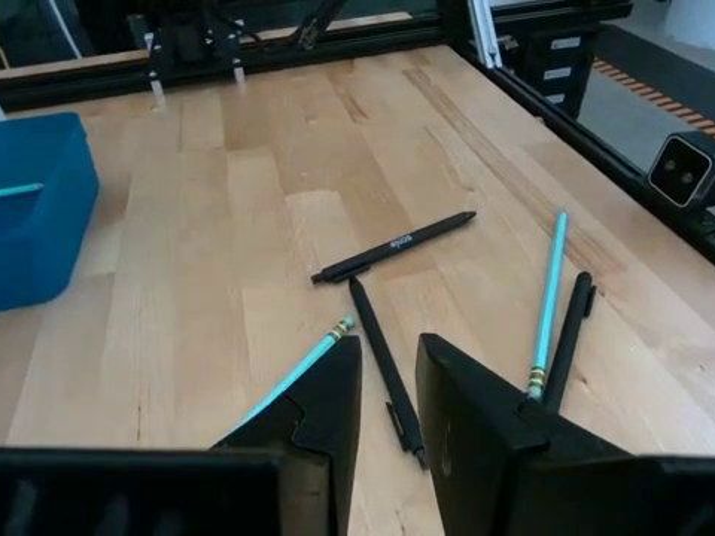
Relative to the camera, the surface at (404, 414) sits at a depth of 261 mm.
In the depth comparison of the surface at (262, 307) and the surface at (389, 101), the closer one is the surface at (262, 307).
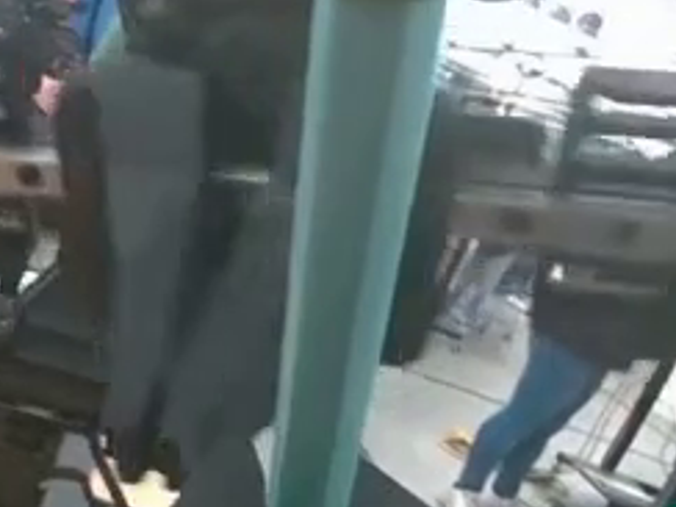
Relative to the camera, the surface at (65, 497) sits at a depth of 589 mm.
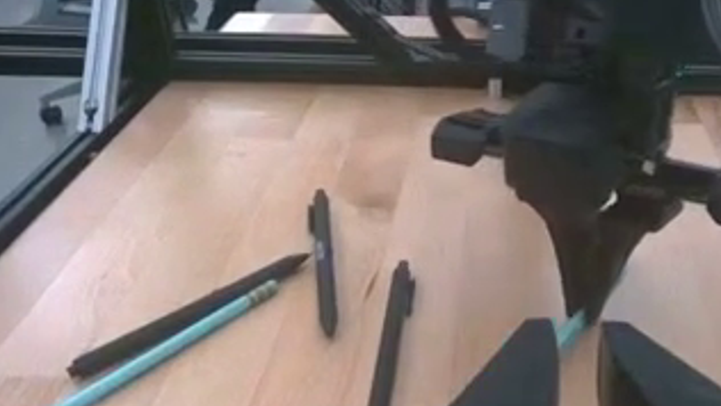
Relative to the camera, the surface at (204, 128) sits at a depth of 634 mm.
